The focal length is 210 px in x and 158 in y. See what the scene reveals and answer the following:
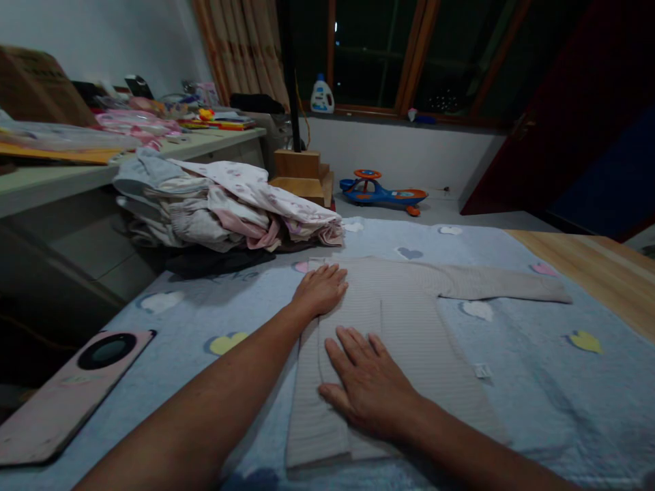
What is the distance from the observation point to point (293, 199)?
0.52 m

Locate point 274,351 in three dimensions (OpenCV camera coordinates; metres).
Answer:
(-0.070, 0.191, 0.303)

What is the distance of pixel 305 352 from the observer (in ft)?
1.11

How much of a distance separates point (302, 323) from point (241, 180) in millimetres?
393

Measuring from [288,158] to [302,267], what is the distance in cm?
67.7

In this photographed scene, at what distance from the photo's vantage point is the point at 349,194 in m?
1.93

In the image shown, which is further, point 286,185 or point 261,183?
point 286,185

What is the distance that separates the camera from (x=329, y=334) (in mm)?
355

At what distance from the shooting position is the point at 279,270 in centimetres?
51.0

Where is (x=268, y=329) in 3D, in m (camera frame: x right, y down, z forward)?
(-0.084, 0.163, 0.329)

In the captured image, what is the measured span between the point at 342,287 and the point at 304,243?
207 mm

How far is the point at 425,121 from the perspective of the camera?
173.4 centimetres

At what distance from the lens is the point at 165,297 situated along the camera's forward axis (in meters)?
0.46

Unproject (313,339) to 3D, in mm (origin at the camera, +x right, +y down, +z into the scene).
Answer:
(-21, 203, 352)

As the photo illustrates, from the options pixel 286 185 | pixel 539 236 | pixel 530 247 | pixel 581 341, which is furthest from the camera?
pixel 286 185

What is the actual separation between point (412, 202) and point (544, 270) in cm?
157.5

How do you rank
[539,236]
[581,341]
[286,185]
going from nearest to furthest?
1. [581,341]
2. [539,236]
3. [286,185]

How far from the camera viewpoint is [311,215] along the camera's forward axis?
1.698 ft

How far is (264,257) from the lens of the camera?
21.28 inches

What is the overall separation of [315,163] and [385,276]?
740mm

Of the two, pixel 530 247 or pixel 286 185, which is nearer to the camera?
pixel 530 247

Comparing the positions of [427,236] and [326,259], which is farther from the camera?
[427,236]

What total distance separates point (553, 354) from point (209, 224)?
2.070 feet
